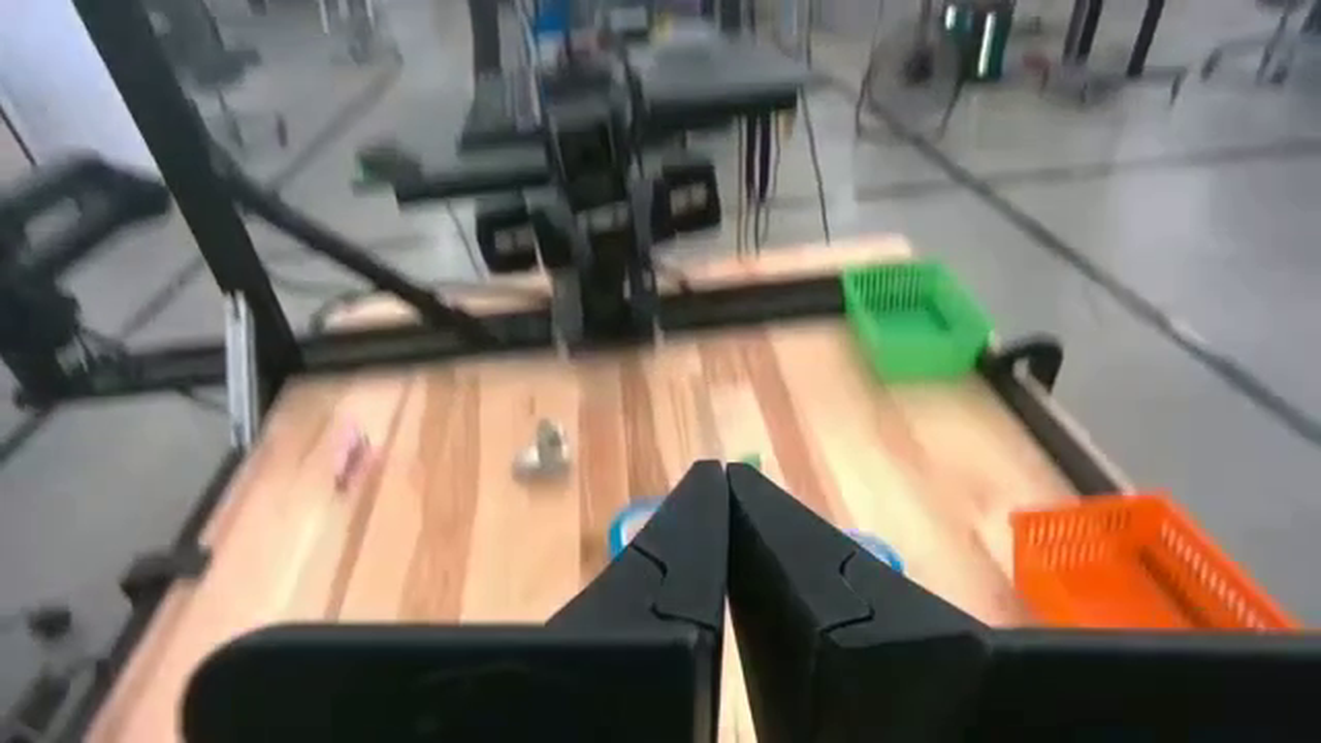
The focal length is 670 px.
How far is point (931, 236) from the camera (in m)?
2.830
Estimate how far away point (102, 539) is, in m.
1.706
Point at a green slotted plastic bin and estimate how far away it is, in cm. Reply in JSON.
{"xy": [919, 320], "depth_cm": 74.3}
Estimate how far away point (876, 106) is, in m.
4.079
